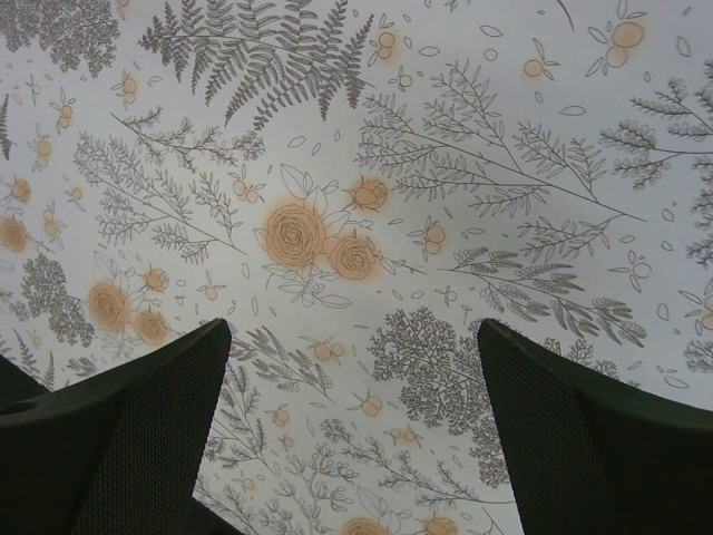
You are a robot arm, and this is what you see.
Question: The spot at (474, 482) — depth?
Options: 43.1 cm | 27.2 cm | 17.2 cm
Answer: 27.2 cm

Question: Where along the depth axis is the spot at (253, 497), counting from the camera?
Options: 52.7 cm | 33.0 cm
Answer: 33.0 cm

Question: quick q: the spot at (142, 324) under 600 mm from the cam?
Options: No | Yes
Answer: Yes

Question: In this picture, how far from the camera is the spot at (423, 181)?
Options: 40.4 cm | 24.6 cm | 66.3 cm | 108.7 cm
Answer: 24.6 cm

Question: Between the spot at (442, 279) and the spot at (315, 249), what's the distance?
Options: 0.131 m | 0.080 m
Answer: 0.080 m

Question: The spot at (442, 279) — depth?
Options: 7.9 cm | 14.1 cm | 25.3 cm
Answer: 25.3 cm

